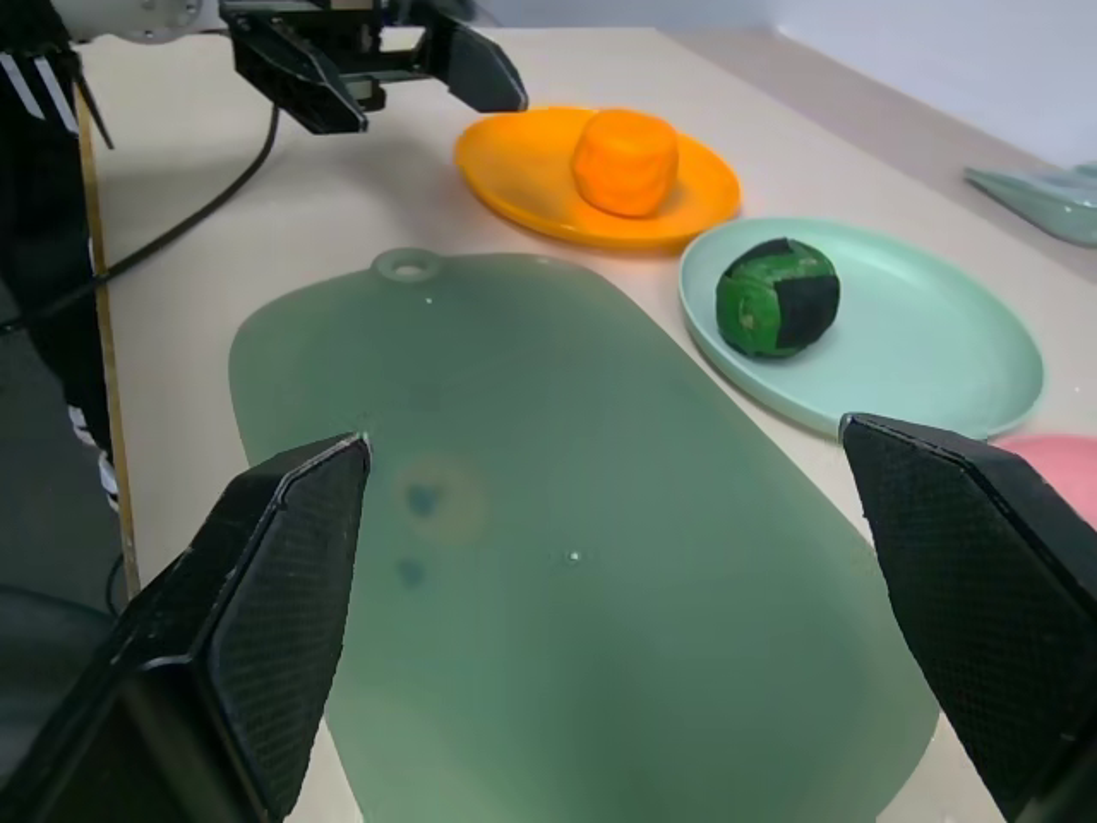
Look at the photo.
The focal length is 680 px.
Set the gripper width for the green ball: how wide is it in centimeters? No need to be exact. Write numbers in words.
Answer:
six centimetres
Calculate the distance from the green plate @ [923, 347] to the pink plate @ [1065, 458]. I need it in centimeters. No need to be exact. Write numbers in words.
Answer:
nine centimetres
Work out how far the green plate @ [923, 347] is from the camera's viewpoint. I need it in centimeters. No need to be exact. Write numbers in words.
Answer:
thirty-eight centimetres
